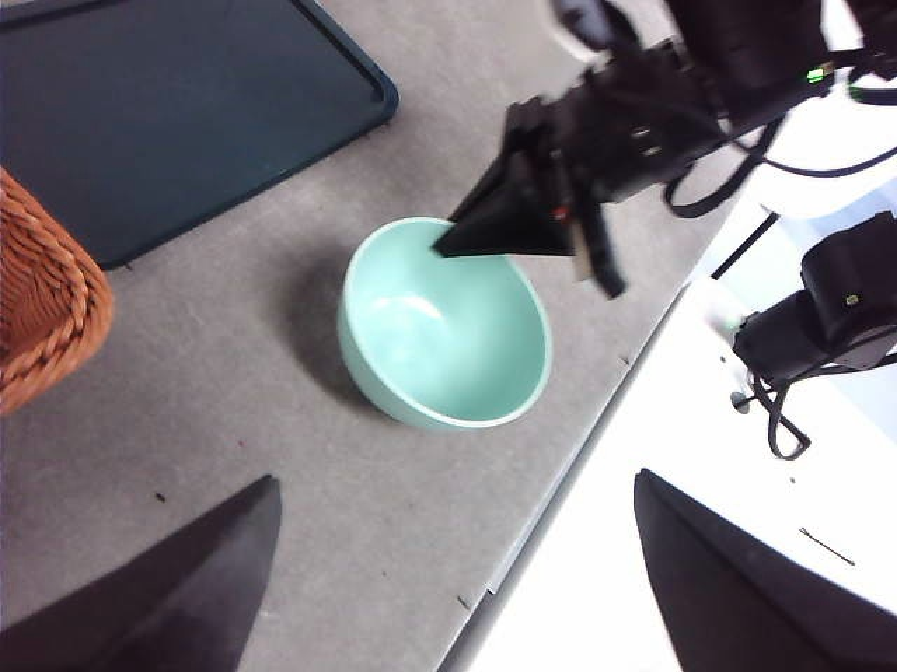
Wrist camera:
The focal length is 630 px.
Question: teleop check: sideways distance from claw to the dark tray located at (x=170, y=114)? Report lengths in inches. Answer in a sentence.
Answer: The arm's lateral step to align the jaws with the dark tray located at (x=170, y=114) is 6.8 in left.

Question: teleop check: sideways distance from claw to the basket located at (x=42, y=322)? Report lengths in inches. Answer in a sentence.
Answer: The arm's lateral step to align the jaws with the basket located at (x=42, y=322) is 6.8 in left.

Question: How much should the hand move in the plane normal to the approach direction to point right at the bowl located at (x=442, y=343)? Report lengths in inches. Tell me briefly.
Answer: Move 0.5 in left and 2.8 in down.

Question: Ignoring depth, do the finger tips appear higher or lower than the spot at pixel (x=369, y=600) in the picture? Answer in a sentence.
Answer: In the picture, the finger tips appear higher than the spot at pixel (x=369, y=600).

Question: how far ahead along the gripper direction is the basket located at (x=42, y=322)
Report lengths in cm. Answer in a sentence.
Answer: Depth-wise, along the approach, the basket located at (x=42, y=322) lies in front of the fingers by 14.3 cm.

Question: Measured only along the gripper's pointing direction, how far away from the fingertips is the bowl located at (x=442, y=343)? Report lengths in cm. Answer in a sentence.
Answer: Moving straight along its axis, the tool tip reaches the level of the bowl located at (x=442, y=343) after 26.3 cm.

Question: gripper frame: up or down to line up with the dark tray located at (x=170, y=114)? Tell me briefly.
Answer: Move the gripper up.

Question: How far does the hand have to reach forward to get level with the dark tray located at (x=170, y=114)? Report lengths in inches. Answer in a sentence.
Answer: To be level with the dark tray located at (x=170, y=114), the gripper must still advance 11.8 in.

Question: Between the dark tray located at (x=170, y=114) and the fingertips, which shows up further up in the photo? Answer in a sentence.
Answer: In the photo, the dark tray located at (x=170, y=114) appears further up.

